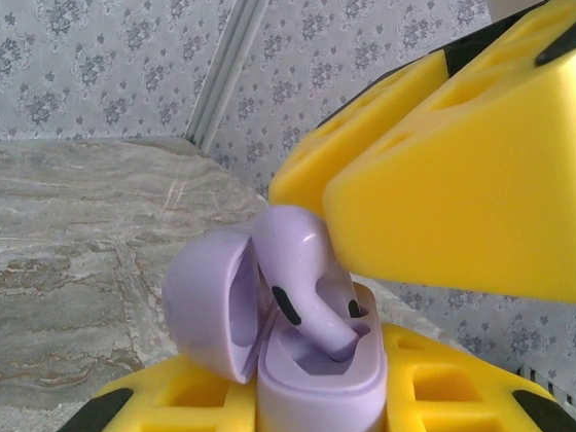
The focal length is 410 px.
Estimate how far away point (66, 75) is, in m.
0.561
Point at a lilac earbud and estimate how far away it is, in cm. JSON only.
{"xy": [313, 289], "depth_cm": 6.8}
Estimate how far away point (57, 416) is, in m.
0.273
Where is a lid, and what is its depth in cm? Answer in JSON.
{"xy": [217, 303], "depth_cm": 5.6}
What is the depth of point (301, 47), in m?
0.735
